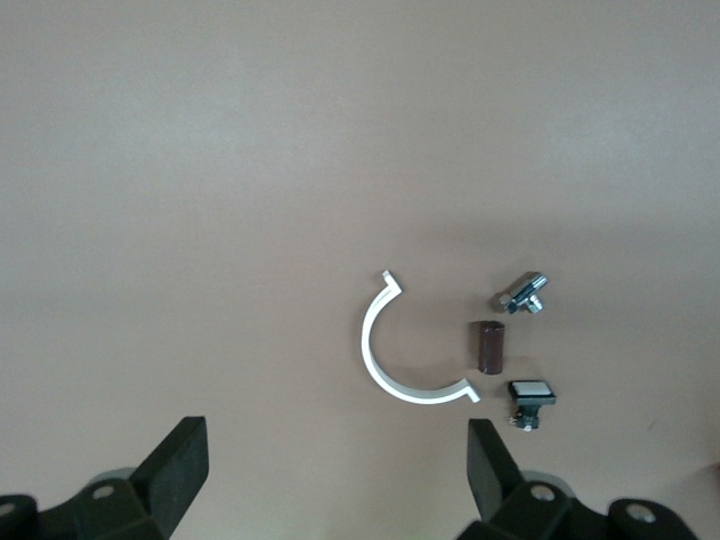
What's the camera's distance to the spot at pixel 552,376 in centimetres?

56.5 centimeters.

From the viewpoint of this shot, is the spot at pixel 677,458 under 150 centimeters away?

yes

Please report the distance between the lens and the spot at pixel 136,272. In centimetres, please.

Approximately 54.9 centimeters.

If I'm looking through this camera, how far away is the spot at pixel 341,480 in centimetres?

About 60.2 centimeters.

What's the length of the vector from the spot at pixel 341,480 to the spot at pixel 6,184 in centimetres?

Straight line: 56.2 centimeters.

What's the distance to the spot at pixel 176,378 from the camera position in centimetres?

About 57.7 centimeters from the camera.

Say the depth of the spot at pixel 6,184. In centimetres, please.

53.1 centimeters or so.

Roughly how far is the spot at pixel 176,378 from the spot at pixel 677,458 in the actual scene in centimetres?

Looks like 68.0 centimeters.

